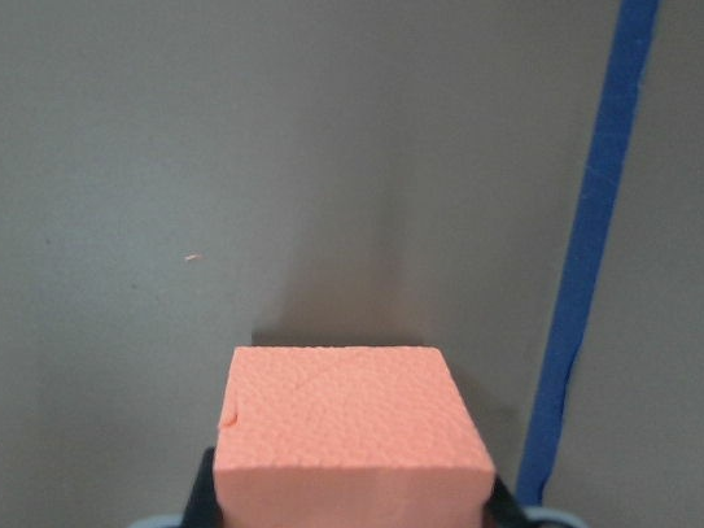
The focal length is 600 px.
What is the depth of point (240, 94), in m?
0.16
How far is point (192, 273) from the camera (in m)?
0.17
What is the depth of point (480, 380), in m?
0.17
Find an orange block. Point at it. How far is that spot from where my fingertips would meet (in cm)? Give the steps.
Where the fingertips would meet: at (340, 478), depth ≈ 16.0 cm
Orange block: at (354, 463), depth ≈ 11.7 cm
Ahead = object depth - fingertip depth = 11.7 - 16.0 = -4.3 cm
Right of the fingertips ≈ -0.1 cm
Down from the fingertips ≈ -1.9 cm
Straight-line distance = sqrt(ahead^2 + right^2 + down^2) = sqrt((-4.3)^2 + (-0.1)^2 + (-1.9)^2) = 4.7 cm
